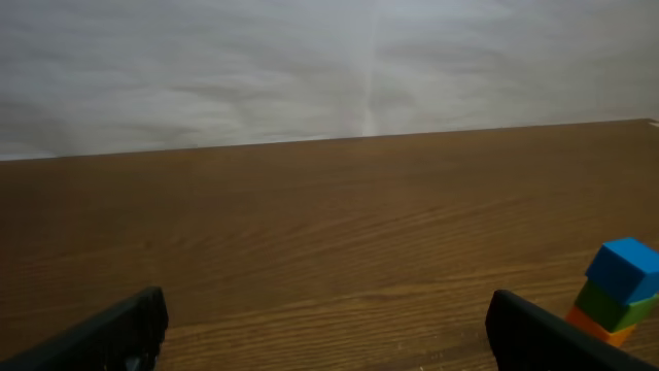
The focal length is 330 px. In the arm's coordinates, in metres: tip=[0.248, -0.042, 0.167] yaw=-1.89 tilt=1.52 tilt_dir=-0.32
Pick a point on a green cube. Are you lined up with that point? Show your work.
Green cube: at (616, 315)
Going straight down, the gripper lands: below the image
Gap right in the image ≈ 0.186 m
Gap up in the image ≈ 0.089 m
Image right, in the arm's axes = (cos(yaw), sin(yaw)) = (cos(-1.89), sin(-1.89)) = (-0.314, -0.949)
Image up, in the arm's axes = (-sin(yaw), cos(yaw)) = (0.949, -0.314)
Move = gap right × image right + gap up × image up = 0.186 × (-0.314, -0.949) + 0.089 × (0.949, -0.314) = (0.026, -0.204) m
New position = tip + move = (0.248, -0.042) + (0.026, -0.204) = (0.274, -0.246) m
Length of the move = √(0.026² + (-0.204)²) = 0.206 m
Lined up (within 0.02 m)? 0.206 ≥ 0.02, so no
